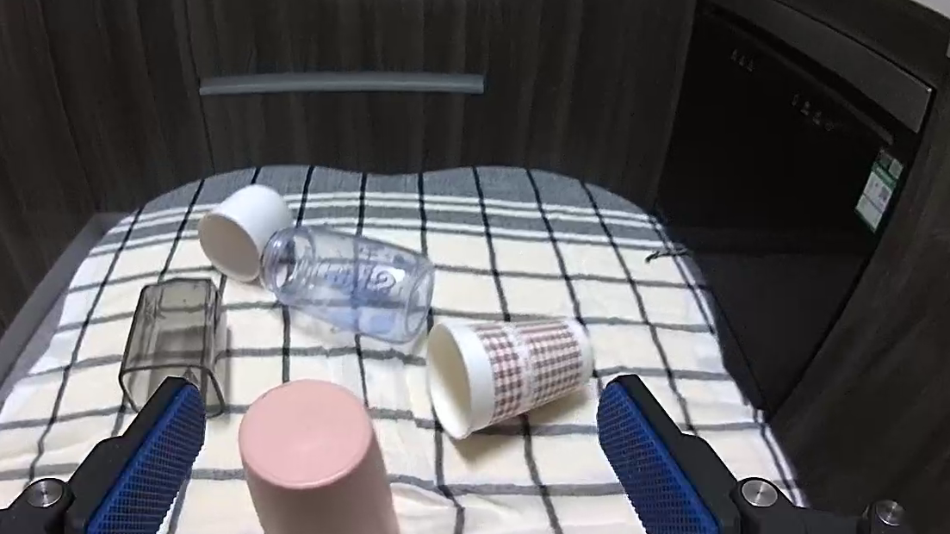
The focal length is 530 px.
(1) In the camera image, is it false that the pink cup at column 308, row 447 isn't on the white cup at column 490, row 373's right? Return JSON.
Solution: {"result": "no"}
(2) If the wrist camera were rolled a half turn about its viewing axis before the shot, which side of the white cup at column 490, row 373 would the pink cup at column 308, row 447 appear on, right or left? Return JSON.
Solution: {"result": "right"}
